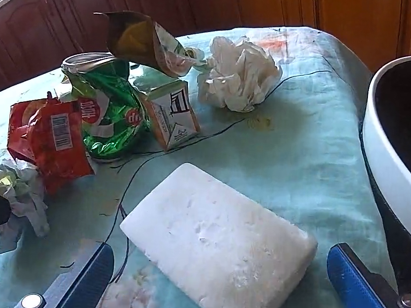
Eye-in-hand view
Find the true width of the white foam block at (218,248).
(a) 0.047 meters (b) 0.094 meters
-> a
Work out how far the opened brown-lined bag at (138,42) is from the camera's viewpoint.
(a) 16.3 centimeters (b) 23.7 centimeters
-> a
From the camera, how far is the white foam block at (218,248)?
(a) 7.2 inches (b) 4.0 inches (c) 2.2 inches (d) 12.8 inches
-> b
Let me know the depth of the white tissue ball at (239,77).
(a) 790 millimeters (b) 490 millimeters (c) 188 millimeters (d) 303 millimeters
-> c
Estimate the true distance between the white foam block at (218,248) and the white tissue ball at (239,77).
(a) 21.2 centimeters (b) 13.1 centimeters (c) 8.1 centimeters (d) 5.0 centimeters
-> b
